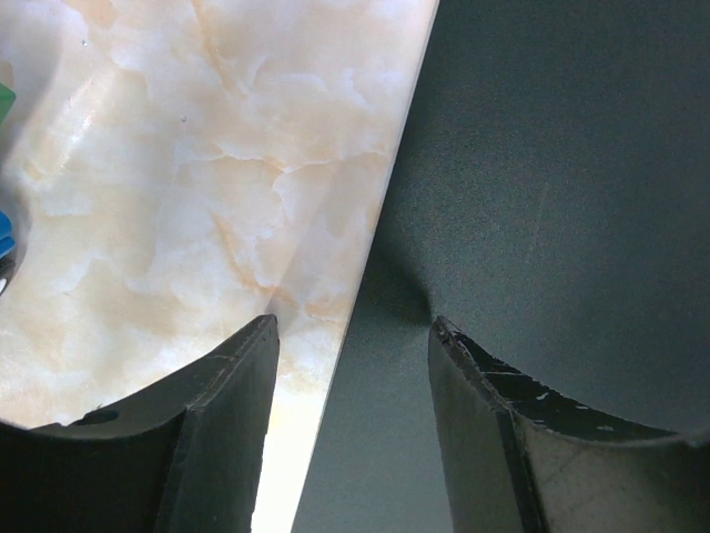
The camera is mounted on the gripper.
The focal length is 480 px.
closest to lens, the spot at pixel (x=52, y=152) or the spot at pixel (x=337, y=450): The spot at pixel (x=52, y=152)
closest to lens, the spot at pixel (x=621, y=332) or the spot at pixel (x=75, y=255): The spot at pixel (x=75, y=255)
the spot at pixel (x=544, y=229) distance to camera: 151 mm
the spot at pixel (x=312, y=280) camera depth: 147 mm
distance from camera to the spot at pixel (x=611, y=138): 142 mm
